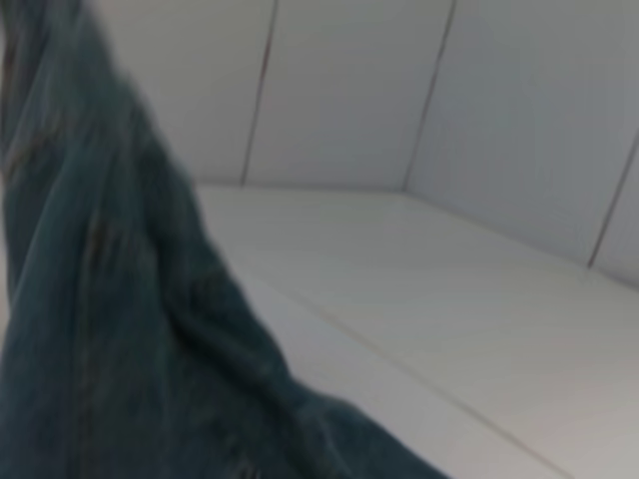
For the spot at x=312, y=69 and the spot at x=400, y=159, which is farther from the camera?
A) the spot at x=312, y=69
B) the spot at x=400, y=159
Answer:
B
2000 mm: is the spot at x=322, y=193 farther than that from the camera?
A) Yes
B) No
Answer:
B
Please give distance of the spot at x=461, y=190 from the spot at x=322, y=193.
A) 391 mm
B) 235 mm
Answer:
B
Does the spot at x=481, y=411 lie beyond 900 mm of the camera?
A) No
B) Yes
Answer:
A
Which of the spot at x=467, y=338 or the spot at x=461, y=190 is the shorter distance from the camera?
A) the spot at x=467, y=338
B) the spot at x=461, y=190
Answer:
A
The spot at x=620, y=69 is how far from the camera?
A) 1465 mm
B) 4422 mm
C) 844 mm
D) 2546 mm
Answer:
C
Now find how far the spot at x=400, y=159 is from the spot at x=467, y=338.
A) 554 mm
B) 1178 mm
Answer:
A
